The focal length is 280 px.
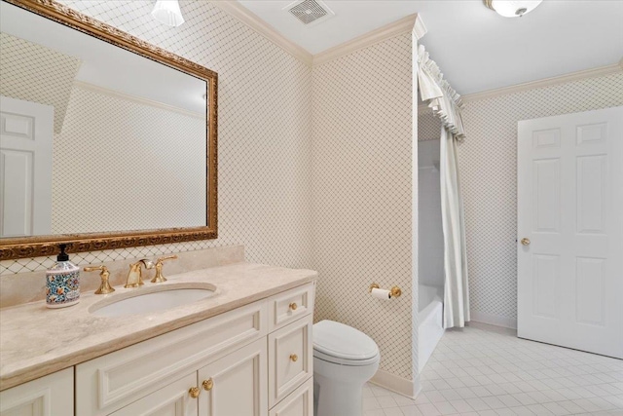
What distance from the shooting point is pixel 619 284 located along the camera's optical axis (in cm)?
228

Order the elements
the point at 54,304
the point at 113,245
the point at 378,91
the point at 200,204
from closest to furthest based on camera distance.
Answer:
the point at 54,304, the point at 113,245, the point at 200,204, the point at 378,91

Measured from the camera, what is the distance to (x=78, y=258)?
3.56 feet

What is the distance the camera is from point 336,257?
218 centimetres

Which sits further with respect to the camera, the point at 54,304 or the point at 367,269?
the point at 367,269

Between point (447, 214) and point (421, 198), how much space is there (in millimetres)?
633

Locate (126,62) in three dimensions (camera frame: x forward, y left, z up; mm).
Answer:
(1245, 819, 640)

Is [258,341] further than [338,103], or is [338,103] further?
[338,103]

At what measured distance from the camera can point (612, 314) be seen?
2293 mm

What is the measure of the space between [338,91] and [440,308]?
2.15 metres

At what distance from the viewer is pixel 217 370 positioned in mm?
922

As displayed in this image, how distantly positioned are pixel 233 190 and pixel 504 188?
2715mm

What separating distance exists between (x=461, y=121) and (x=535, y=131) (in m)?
0.67

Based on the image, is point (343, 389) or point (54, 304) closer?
point (54, 304)

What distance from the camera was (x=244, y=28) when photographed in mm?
1748

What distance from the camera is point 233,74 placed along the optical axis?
168 cm

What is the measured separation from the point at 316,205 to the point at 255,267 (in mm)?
919

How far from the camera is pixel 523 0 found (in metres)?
1.57

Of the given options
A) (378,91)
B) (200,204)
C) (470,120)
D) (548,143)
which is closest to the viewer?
(200,204)

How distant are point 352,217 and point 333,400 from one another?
1.14 m

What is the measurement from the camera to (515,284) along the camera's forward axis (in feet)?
9.32

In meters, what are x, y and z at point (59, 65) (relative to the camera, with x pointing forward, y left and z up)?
(1.07, 0.96, 0.54)

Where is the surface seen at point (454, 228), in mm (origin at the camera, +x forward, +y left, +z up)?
(2693, -1362, -195)
